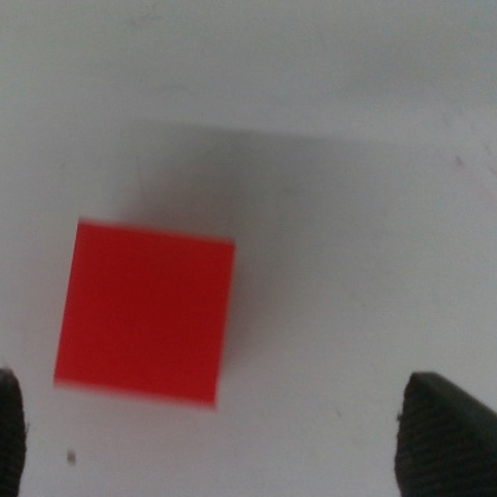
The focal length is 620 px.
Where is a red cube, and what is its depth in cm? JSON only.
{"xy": [147, 311], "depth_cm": 18.9}
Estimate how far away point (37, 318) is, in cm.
24.5
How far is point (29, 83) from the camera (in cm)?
25.3
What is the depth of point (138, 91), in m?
0.252
